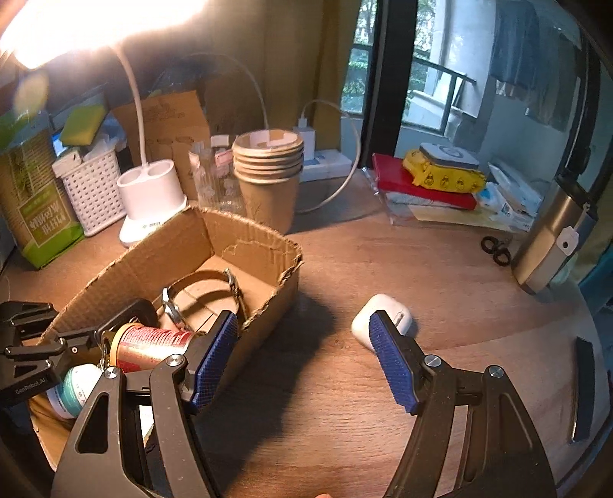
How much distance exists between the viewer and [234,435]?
0.13 m

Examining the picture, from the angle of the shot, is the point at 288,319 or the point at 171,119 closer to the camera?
the point at 288,319

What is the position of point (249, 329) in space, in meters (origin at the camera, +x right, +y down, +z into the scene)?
(-0.033, 0.049, 0.137)

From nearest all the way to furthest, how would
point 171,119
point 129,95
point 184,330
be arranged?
point 184,330, point 171,119, point 129,95

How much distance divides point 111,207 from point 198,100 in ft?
0.71

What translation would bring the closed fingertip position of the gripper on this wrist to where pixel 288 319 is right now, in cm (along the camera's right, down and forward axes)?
(-1.4, 2.6, 7.8)

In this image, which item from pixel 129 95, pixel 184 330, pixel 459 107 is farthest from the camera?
pixel 459 107

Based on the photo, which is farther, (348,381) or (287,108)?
(287,108)

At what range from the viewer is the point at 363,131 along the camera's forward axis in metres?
0.49

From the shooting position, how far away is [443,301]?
22.0cm

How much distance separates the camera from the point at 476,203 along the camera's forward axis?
12.56 inches

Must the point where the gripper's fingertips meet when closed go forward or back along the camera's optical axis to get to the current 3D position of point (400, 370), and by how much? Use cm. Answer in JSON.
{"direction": "back", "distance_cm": 5.7}

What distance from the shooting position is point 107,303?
0.15 metres

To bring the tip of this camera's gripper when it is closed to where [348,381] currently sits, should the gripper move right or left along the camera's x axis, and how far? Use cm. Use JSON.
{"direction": "right", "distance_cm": 3.5}

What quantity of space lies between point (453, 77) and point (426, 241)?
2.17 m

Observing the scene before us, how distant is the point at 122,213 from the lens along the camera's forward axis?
0.962ft

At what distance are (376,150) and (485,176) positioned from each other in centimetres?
25.7

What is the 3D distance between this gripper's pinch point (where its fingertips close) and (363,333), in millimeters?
78

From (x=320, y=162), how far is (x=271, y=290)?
0.25 metres

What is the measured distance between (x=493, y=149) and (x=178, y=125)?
2.45 m

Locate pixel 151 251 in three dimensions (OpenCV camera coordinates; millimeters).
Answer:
(-138, 1, 183)

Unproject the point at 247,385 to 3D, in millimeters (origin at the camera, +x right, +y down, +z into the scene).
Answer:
(-44, 106, 161)

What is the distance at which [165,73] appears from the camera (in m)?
0.27

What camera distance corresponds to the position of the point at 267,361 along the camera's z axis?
17.7 centimetres

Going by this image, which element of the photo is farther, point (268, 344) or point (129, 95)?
point (129, 95)

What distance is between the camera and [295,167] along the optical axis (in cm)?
22.2

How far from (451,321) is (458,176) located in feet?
0.74
